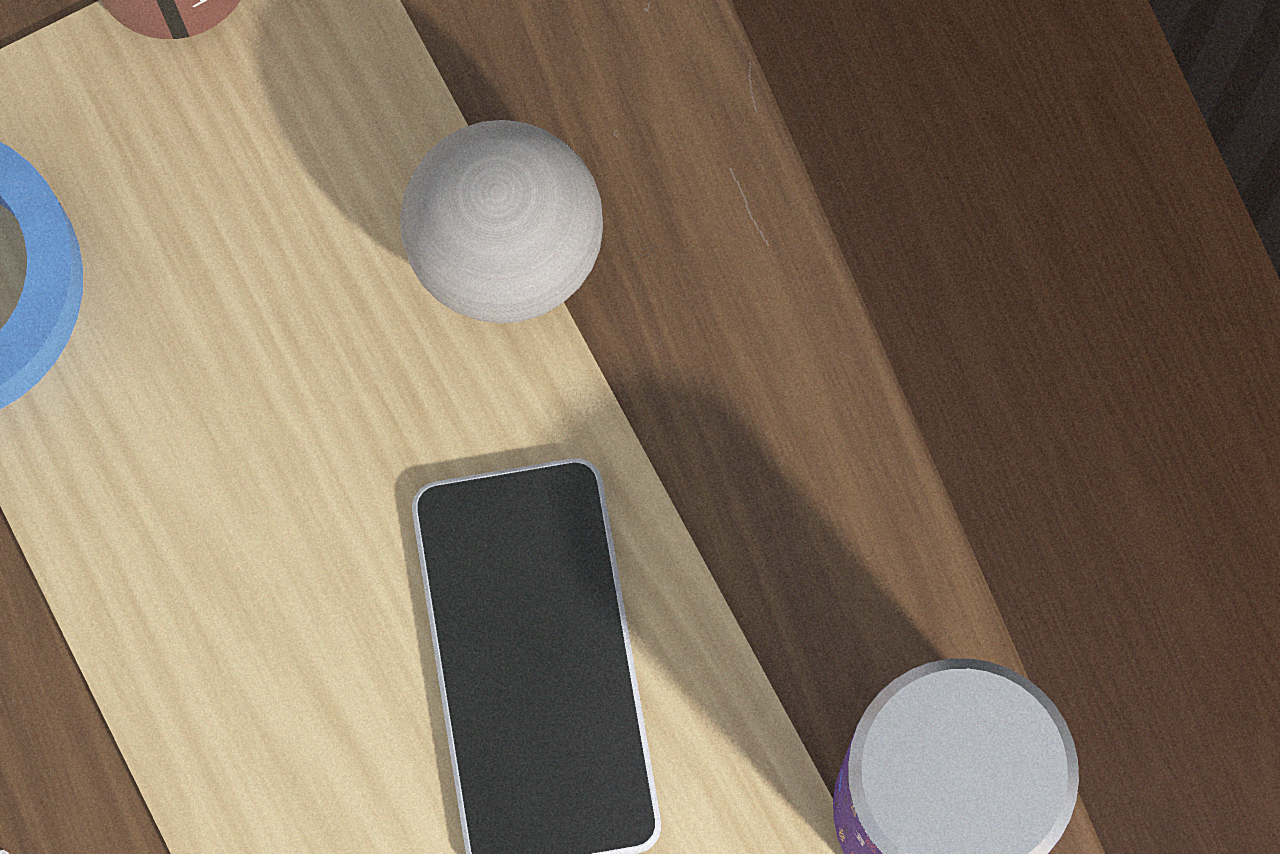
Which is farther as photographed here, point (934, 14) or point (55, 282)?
point (934, 14)

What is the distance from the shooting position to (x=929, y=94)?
1933mm

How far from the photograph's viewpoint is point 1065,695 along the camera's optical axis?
1.847m

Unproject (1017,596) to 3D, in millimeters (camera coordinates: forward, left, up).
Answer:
(1861, -221, -99)

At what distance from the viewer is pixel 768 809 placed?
1124 millimetres

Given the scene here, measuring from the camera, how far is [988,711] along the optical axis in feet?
3.349

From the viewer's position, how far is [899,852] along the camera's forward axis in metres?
1.011

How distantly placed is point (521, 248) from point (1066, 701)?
827 mm

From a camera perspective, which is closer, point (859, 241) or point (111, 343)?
point (111, 343)

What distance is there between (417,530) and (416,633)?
0.121 ft

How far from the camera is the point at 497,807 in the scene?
3.665ft

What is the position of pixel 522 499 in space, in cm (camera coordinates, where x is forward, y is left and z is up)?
(114.3, 4.2, -2.6)

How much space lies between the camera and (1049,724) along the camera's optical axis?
1020mm

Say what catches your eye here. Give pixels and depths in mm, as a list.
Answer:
- can (957, 766): 1017 mm
- phone (535, 662): 1129 mm

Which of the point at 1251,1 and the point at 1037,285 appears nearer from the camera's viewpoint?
the point at 1251,1

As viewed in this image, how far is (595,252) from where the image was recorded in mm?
1130

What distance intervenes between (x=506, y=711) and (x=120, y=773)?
140 millimetres
